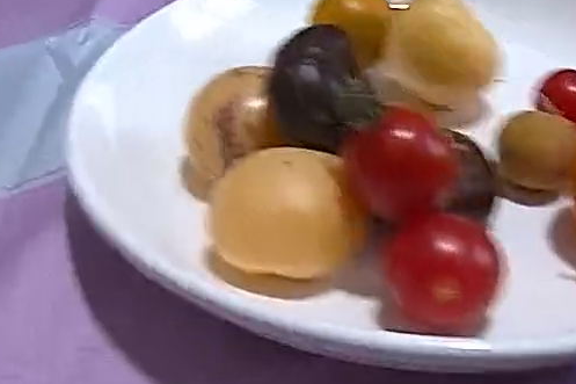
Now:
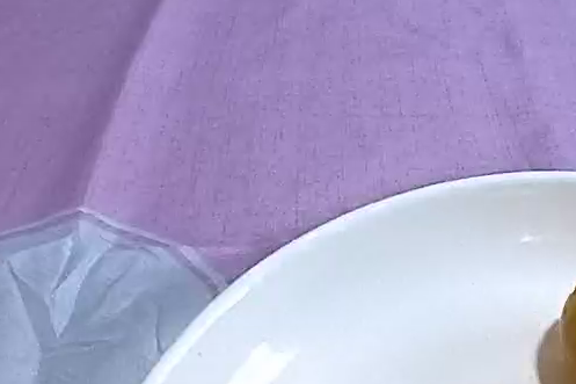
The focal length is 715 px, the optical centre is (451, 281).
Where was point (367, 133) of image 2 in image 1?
out of view
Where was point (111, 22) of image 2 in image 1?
out of view
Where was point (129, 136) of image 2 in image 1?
out of view
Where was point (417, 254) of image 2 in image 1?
out of view
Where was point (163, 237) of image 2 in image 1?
hidden
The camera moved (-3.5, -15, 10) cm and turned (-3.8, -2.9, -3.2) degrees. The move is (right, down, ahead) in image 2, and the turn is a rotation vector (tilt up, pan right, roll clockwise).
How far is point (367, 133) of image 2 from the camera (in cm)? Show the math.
Match in image 1: out of view, so can't triangulate
Depth ≈ 28.4 cm
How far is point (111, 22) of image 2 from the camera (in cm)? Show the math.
Match in image 1: out of view, so can't triangulate
Depth ≈ 33.7 cm
